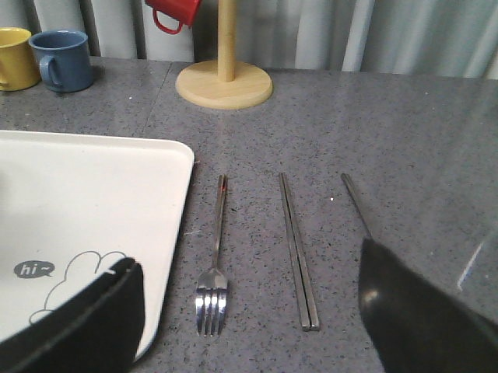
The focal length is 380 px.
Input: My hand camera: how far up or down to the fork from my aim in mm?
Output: A correction of 117 mm down.
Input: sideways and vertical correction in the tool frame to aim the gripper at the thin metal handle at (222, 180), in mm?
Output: Shift 32 mm left and 79 mm down.
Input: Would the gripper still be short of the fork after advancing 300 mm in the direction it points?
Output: no
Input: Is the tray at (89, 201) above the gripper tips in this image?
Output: Yes.
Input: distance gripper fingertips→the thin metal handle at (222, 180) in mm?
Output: Around 304 mm, I'd say.
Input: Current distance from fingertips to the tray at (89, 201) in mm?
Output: Something like 310 mm.
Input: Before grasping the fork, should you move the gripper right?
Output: no
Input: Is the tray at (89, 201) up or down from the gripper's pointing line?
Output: Move the gripper down.
